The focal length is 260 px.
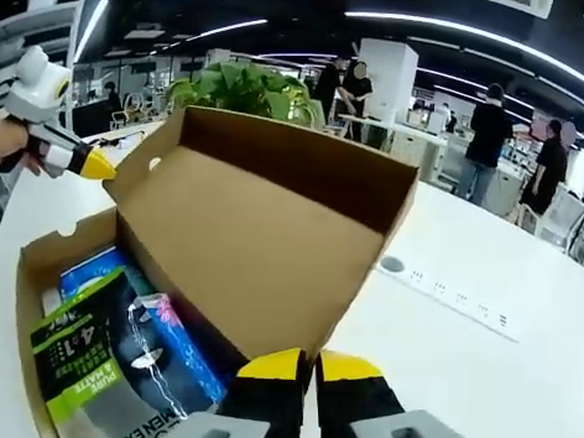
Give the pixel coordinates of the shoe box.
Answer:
(36, 314)

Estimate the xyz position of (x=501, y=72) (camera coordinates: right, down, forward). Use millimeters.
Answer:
(4119, -3101, 3336)

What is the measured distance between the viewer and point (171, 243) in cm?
21.8

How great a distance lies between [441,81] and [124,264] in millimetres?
7063

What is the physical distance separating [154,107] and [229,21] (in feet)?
8.178

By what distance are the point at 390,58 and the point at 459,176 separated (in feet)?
11.363

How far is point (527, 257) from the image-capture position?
0.466 m

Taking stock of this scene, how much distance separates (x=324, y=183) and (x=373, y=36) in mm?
5868

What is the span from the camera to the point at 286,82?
550 mm

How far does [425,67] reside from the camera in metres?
4.903

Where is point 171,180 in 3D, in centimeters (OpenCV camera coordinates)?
(-13.8, -4.6, 27.4)

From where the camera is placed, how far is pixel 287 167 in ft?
0.764

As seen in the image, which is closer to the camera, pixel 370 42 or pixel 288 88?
pixel 288 88

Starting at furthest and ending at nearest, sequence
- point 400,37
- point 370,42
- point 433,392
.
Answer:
point 370,42 > point 400,37 > point 433,392

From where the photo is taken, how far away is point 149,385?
11.9 cm

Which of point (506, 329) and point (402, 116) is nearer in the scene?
point (506, 329)

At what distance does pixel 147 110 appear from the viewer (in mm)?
4786

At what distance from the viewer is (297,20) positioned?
3998 mm
